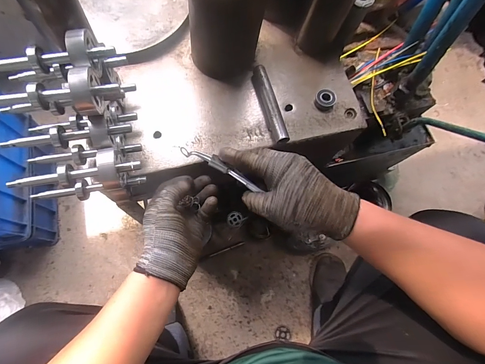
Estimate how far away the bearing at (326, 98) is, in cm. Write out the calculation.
Edges: (325, 88), (325, 111)
Actual size ≈ 3.9 cm
Apparent size = 111 - 88 = 23 px
Focal length ≈ 260 px
Depth = focal length * actual size / apparent size = 260 * 3.9 / 23 = 44.1 cm
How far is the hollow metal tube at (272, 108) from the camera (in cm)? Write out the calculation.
Edges: (255, 65), (282, 142)
Actual size ≈ 13.6 cm
Apparent size = sqrt((282 - 255)^2 + (142 - 65)^2) = 82 px
Depth = focal length * actual size / apparent size = 260 * 13.6 / 82 = 43.1 cm
